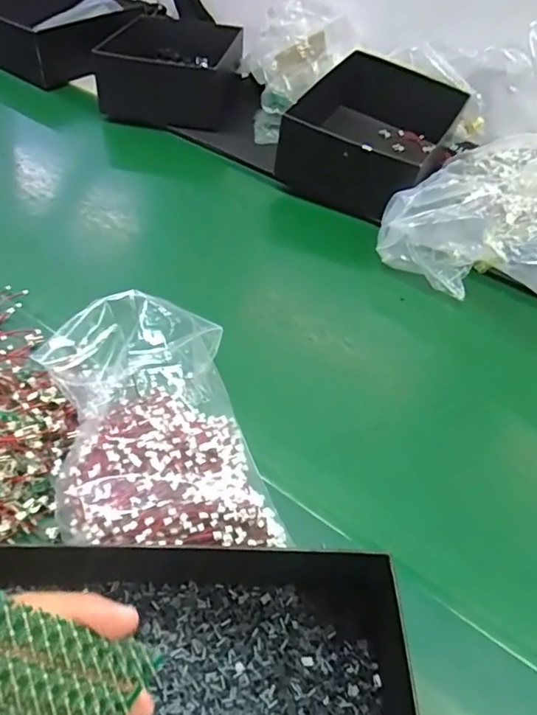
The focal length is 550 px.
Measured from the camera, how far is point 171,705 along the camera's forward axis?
0.276 meters

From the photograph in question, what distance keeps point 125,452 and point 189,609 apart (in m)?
0.115

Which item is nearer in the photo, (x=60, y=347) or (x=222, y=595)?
(x=222, y=595)

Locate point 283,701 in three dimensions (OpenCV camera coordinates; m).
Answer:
(0.008, 0.182, 0.289)

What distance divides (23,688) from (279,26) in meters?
0.969

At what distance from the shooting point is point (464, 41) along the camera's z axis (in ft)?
3.927

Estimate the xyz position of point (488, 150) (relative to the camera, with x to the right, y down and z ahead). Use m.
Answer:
(0.294, -0.276, 0.729)

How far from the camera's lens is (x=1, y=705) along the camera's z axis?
0.201 m

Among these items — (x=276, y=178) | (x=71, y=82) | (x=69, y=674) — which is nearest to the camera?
(x=69, y=674)

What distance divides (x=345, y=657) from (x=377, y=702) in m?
0.026

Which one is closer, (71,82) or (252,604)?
(252,604)

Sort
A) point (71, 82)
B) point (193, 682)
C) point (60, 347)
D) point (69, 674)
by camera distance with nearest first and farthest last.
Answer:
1. point (69, 674)
2. point (193, 682)
3. point (60, 347)
4. point (71, 82)

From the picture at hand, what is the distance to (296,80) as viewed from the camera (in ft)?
2.819

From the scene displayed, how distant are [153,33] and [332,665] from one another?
3.209 feet

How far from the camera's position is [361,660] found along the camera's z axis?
1.012ft

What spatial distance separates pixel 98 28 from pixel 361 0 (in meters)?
0.637

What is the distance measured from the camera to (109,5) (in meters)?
1.043

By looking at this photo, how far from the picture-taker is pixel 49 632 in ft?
0.674

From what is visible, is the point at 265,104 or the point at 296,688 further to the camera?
the point at 265,104

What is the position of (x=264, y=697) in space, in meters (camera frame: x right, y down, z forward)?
(-0.002, 0.180, 0.289)

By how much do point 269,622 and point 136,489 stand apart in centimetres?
11.8

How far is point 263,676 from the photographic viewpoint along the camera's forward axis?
11.66 inches

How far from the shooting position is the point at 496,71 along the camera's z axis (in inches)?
32.43
